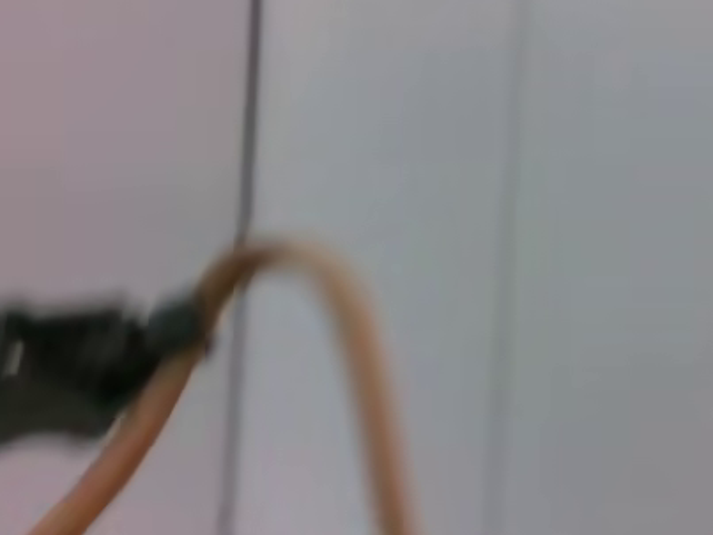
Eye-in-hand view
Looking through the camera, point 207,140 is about 88.5 centimetres away.
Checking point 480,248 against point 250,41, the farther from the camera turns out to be point 250,41.
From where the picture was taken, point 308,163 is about 83.7 centimetres away.
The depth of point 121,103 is 84.4 centimetres.
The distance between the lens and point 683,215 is 53.9 centimetres.
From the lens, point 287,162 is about 86.3 centimetres away.
